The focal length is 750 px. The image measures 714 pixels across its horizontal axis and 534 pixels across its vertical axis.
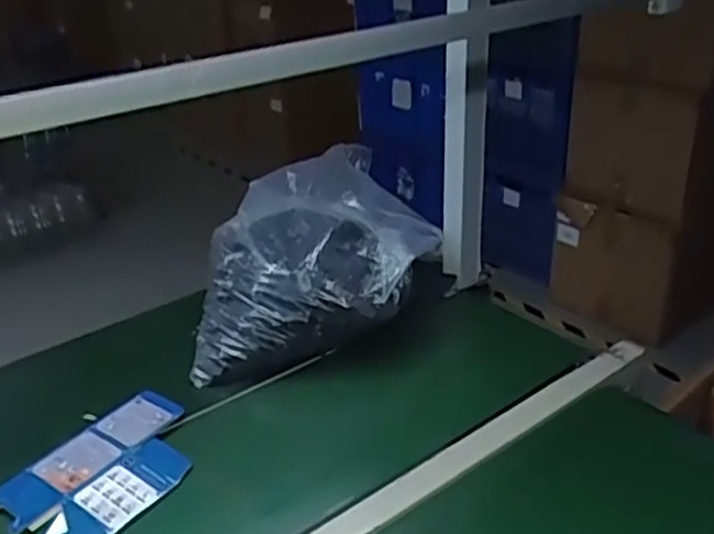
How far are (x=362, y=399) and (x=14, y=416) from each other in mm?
454

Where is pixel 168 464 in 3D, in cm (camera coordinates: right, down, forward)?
(-21.4, 22.4, 85.4)

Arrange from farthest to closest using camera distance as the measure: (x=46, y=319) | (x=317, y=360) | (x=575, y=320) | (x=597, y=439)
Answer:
(x=46, y=319) > (x=575, y=320) > (x=317, y=360) > (x=597, y=439)

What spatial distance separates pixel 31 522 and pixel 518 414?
578 millimetres

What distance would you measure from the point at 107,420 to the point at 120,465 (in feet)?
0.263

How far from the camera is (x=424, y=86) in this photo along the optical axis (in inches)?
92.88

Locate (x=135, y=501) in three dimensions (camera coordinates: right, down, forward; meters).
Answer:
(-0.239, 0.253, 0.809)

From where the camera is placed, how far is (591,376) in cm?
101.3

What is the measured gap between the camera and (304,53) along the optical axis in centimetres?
50.8

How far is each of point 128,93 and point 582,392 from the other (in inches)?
29.76

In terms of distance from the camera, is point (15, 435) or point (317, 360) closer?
point (15, 435)

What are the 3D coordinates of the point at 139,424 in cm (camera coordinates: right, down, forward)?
(-26.1, 18.9, 89.8)

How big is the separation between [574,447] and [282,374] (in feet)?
1.276

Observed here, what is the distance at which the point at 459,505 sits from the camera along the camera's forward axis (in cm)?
79.7

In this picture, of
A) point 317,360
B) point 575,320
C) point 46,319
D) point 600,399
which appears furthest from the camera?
point 46,319

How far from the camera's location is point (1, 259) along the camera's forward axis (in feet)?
8.084

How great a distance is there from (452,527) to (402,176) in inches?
79.55

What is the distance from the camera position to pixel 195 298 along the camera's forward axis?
1.080 metres

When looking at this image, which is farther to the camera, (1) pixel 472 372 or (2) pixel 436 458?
(1) pixel 472 372

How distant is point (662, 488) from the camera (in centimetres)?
82.1

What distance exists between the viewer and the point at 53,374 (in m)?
0.957

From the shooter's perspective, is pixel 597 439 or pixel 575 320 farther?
pixel 575 320

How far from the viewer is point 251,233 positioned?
104.6 centimetres
